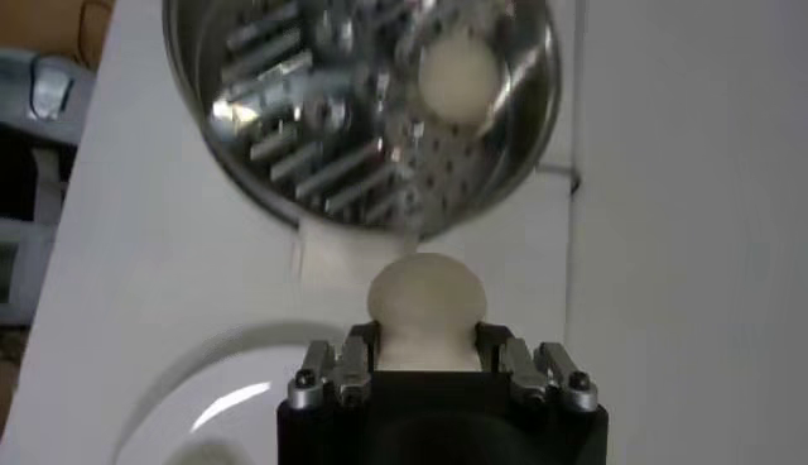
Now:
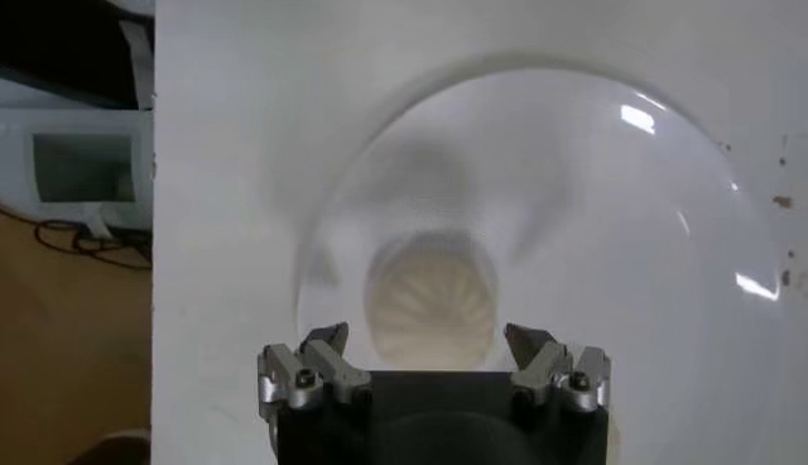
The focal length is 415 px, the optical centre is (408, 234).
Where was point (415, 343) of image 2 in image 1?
out of view
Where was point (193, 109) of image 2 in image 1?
[60, 346]
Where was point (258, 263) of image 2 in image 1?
[82, 457]
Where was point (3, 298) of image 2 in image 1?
out of view
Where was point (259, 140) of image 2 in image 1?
[104, 371]
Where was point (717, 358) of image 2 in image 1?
out of view
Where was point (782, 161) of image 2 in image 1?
hidden
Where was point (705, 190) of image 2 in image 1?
hidden
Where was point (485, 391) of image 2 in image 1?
on the gripper
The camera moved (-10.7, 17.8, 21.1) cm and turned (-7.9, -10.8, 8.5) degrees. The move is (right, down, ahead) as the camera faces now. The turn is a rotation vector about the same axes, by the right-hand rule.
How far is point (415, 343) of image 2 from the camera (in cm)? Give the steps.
In image 1: out of view, so can't triangulate
Depth: about 27.3 cm
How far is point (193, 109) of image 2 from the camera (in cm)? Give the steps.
In image 1: (60, 346)
Lens distortion: small
Corrected for the turn = (60, 346) rotated by (7.9, 10.8, -8.5) degrees = (197, 314)
Parallax in y = 314 - 109 = 205 px
Pixels from centre = 314 - 234 = 80 px
Depth = (focal length * move down - pixels from centre * move ahead) / parallax = (415 * 17.8 - 80 * 21.1) / 205 = (7387 - 1688) / 205 = 5699 / 205 = 27.8 cm
